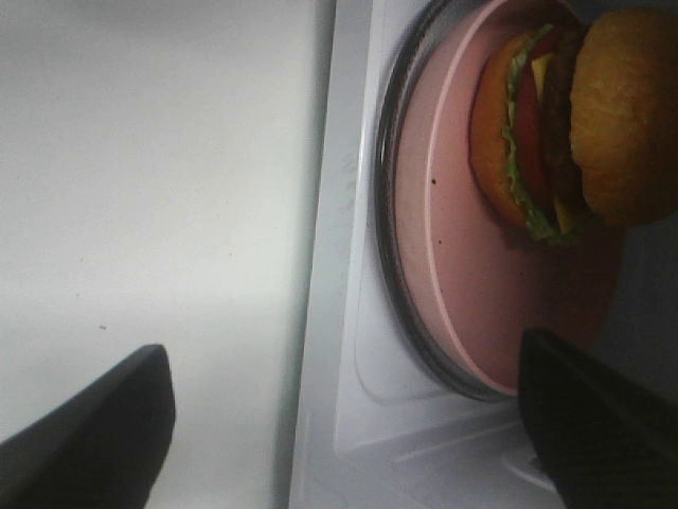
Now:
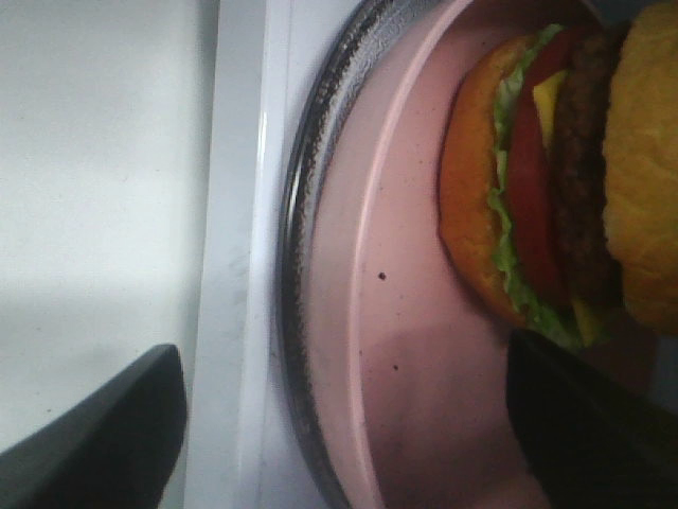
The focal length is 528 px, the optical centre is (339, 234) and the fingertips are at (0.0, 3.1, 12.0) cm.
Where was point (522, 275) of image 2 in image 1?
[523, 184]
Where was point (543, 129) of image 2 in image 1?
[538, 88]
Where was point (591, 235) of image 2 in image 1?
[563, 151]
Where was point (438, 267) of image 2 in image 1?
[467, 182]
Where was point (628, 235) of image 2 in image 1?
[584, 148]
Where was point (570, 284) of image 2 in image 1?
[552, 189]
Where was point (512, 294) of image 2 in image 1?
[515, 193]
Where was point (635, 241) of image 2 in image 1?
[587, 151]
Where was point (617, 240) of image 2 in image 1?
[577, 151]
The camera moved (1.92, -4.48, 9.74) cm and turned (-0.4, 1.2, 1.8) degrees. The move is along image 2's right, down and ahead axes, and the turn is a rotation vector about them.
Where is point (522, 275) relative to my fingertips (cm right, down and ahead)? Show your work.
Match in image 1: (523, 184)
Lens distortion: small
With the camera's turn undone = (523, 184) rotated by (0.4, -1.2, -1.8) degrees = (509, 175)
Shift in y = 175 − 275 = -100 px
Pixels from centre = 175 − 234 = -59 px
Depth = (focal length × move down − pixels from centre × move ahead) ÷ shift = (528 × (-4.48) − (-59) × 9.74) ÷ (-100) = (-2365.44 − (-574.66)) ÷ (-100) = -1790.78 ÷ (-100) = 17.9 cm
Right of the camera = (x − centre x) × depth ÷ focal length = (522 − 339) × 17.9 ÷ 528 = 6.2 cm
Down from the camera = (y − centre y) × depth ÷ focal length = (275 − 234) × 17.9 ÷ 528 = 1.4 cm
From the fingertips = (right, down, depth) − fingertips = (6.2, 1.4, 17.9) − (0.0, 3.1, 12.0) = (6.2, -1.7, 5.9) cm
Would the fingertips close on that exact spot? no
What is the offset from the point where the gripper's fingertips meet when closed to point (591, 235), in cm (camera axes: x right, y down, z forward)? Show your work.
Match in image 1: (563, 151)
Lens distortion: small
With the camera's turn undone = (563, 151) rotated by (0.4, -1.2, -1.8) degrees = (548, 141)
Shift in y = 141 − 235 = -94 px
Pixels from centre = 141 − 234 = -93 px
Depth = (focal length × move down − pixels from centre × move ahead) ÷ shift = (528 × (-4.48) − (-93) × 9.74) ÷ (-94) = (-2365.44 − (-905.82)) ÷ (-94) = -1459.62 ÷ (-94) = 15.5 cm
Right of the camera = (x − centre x) × depth ÷ focal length = (591 − 339) × 15.5 ÷ 528 = 7.4 cm
Down from the camera = (y − centre y) × depth ÷ focal length = (235 − 234) × 15.5 ÷ 528 = 0.0 cm
From the fingertips = (right, down, depth) − fingertips = (7.4, 0.0, 15.5) − (0.0, 3.1, 12.0) = (7.4, -3.1, 3.5) cm
Would the fingertips close on that exact spot? no
